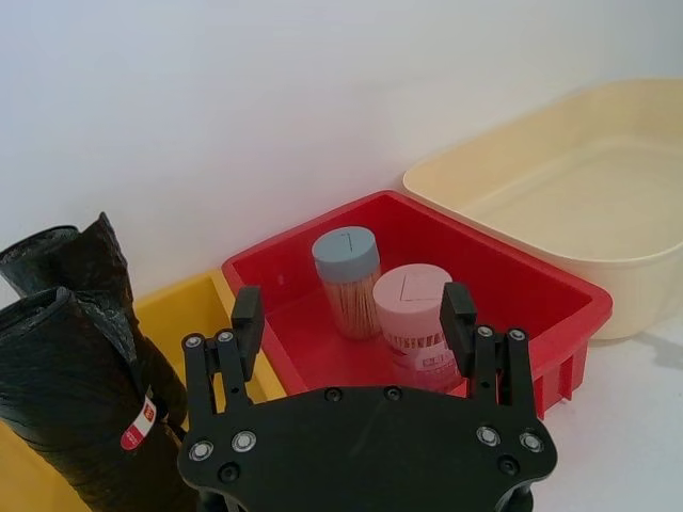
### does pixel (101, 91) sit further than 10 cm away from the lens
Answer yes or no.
Yes.

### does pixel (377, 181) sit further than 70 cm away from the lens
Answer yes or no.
No.

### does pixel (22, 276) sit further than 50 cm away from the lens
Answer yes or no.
No.

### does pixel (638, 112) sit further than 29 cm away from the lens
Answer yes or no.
Yes.

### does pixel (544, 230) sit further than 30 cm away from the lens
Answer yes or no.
Yes.

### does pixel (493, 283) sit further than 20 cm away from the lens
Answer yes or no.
Yes.

